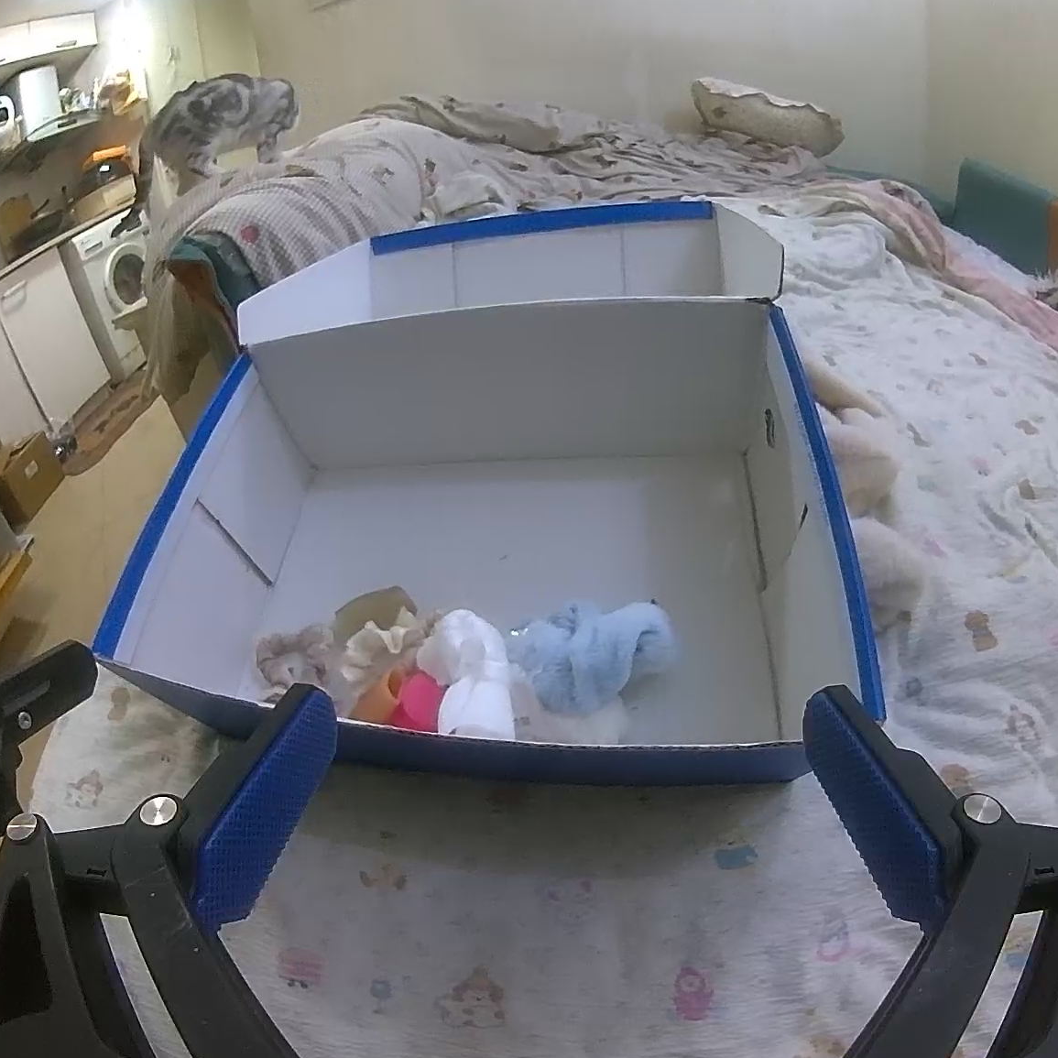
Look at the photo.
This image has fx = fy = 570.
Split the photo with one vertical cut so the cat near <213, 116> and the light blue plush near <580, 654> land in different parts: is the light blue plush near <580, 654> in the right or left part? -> right
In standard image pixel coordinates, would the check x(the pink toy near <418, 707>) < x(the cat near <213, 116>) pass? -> no
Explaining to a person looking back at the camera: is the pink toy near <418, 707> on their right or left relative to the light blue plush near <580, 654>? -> right
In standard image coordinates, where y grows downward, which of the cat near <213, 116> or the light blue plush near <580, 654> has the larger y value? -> the light blue plush
